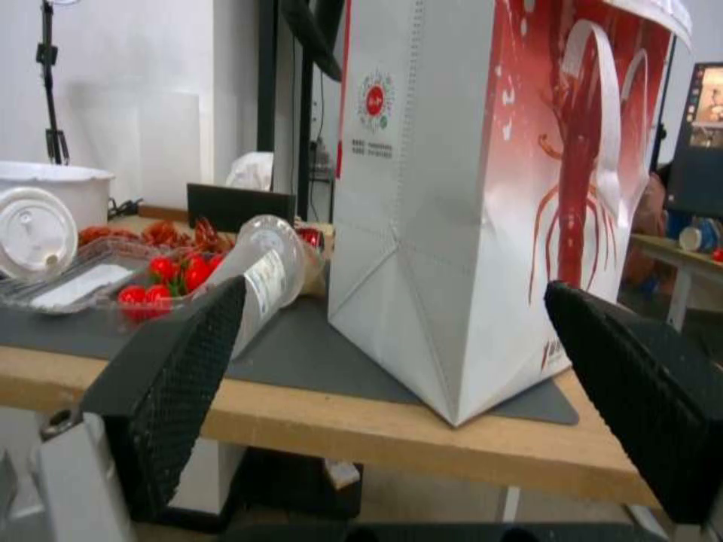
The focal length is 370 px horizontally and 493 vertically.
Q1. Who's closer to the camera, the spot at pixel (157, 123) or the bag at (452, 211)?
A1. The bag at (452, 211).

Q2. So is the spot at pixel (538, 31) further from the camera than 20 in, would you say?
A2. No.

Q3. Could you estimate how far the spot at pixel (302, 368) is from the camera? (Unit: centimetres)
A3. 32.6 cm.

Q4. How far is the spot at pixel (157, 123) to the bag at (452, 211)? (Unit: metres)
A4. 0.827 m.

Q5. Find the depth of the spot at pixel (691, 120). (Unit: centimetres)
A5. 110.5 cm.

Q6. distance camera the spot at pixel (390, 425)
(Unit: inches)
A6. 10.5 in.

